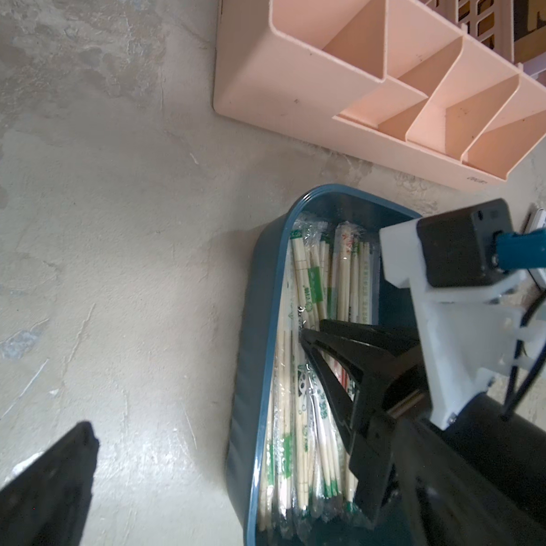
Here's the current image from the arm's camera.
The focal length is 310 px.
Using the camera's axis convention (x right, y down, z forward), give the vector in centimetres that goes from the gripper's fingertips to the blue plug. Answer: (10.6, -5.6, 2.3)
